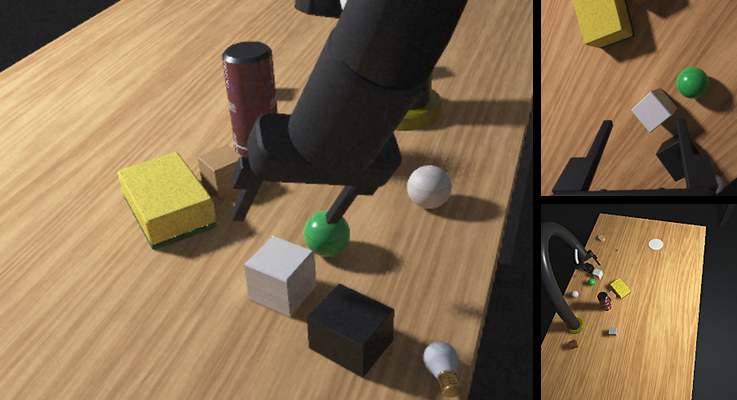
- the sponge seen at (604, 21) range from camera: 20.7 centimeters.
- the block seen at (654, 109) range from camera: 19.0 centimeters.
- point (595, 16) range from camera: 21.2 centimeters.
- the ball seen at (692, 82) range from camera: 16.1 centimeters.
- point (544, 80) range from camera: 33.8 centimeters.
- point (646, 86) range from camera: 23.6 centimeters.
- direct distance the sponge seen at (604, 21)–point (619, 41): 3.8 centimeters.
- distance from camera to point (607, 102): 27.6 centimeters.
